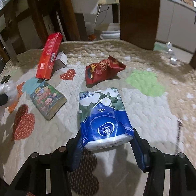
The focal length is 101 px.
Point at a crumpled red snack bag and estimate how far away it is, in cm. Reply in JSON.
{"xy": [104, 69], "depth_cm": 19.6}
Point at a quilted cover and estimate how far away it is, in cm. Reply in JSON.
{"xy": [158, 108], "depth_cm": 17.1}
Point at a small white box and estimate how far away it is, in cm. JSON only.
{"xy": [61, 60], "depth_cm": 23.5}
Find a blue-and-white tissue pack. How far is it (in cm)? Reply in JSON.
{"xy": [104, 116], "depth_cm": 10.2}
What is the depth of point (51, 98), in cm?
17.7
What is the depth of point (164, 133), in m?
0.145
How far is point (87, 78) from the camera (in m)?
0.208
